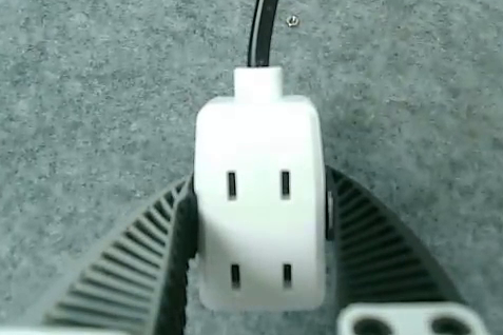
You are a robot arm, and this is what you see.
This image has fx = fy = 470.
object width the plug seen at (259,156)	3 cm.
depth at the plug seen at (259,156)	11 cm.
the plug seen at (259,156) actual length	6 cm.
